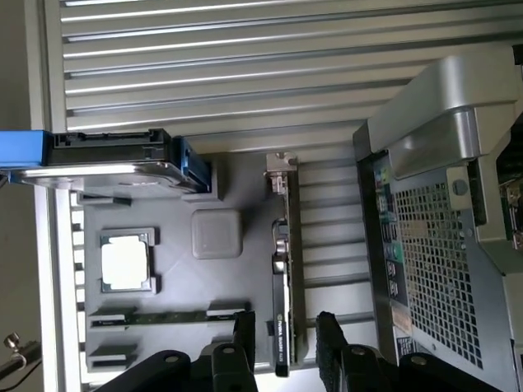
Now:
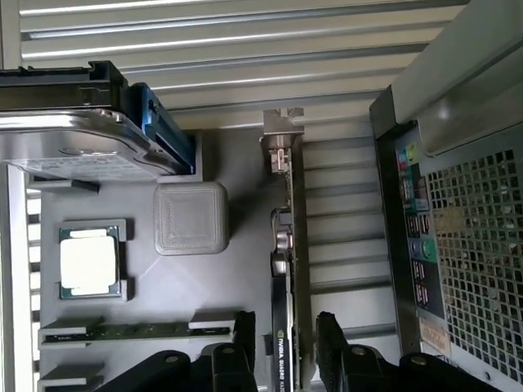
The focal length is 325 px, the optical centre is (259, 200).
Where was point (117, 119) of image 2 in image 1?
[166, 166]
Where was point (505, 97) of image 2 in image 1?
[438, 146]
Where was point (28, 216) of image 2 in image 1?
[72, 225]
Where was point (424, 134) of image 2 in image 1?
[393, 161]
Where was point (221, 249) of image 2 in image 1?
[237, 255]
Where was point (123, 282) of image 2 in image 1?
[153, 279]
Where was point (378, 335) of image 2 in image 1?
[360, 321]
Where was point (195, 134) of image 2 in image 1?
[211, 161]
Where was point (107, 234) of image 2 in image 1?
[139, 240]
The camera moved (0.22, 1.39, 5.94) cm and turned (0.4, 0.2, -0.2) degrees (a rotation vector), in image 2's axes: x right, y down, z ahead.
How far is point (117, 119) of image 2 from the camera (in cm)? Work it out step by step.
Match in image 1: (166, 166)
Lens distortion: small
With the camera's turn undone = (166, 166) rotated by (-0.4, -0.2, 0.2) degrees = (165, 168)
Shift in y = 168 − 119 = 49 px
Pixels from centre = 168 − 200 = -32 px
Depth = (focal length × move down − pixels from centre × move ahead) ÷ shift = (325 × 1.39 − (-32) × 5.94) ÷ 49 = (451.75 − (-190.08)) ÷ 49 = 641.83 ÷ 49 = 13.1 cm
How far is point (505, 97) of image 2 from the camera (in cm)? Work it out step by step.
Match in image 1: (438, 146)
Lens distortion: small
With the camera's turn undone = (438, 146) rotated by (-0.4, -0.2, 0.2) degrees = (437, 149)
Shift in x = 437 − 505 = -68 px
Pixels from centre = 437 − 259 = 178 px
Depth = (focal length × move right − pixels from centre × move ahead) ÷ shift = (325 × 0.22 − 178 × 5.94) ÷ (-68) = (71.5 − 1057.32) ÷ (-68) = -985.82 ÷ (-68) = 14.5 cm
